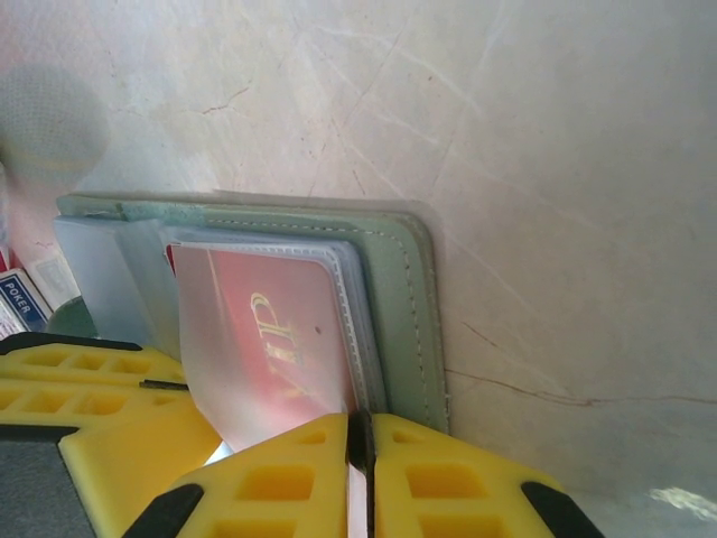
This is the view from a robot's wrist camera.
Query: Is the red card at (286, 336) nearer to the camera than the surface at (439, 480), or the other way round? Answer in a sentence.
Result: For the surface at (439, 480) versus the red card at (286, 336), closer to the camera is the surface at (439, 480).
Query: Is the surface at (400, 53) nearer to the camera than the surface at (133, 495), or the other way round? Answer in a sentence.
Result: For the surface at (133, 495) versus the surface at (400, 53), closer to the camera is the surface at (400, 53).
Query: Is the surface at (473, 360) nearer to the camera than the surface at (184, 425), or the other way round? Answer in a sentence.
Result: For the surface at (184, 425) versus the surface at (473, 360), closer to the camera is the surface at (473, 360).
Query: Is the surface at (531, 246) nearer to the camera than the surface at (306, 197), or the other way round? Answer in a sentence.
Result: For the surface at (306, 197) versus the surface at (531, 246), closer to the camera is the surface at (531, 246).
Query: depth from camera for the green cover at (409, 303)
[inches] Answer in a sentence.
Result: As far as I can tell, the green cover at (409, 303) is 3.0 inches from the camera.
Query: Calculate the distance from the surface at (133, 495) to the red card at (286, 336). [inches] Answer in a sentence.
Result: A straight line from the surface at (133, 495) to the red card at (286, 336) would be 2.2 inches long.
